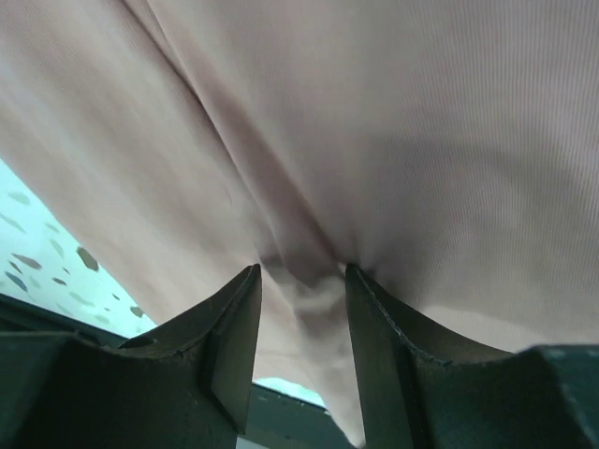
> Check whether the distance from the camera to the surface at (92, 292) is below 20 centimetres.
nope
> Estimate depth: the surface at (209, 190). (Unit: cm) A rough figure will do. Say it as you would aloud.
fourteen centimetres
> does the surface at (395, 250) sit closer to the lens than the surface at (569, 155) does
nope
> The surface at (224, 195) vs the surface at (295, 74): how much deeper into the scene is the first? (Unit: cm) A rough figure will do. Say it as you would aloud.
four centimetres
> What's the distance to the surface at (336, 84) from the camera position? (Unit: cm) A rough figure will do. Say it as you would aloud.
ten centimetres
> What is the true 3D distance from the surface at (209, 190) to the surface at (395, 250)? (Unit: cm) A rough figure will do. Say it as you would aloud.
seven centimetres
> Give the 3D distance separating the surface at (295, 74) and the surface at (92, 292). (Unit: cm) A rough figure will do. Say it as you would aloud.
twenty-one centimetres
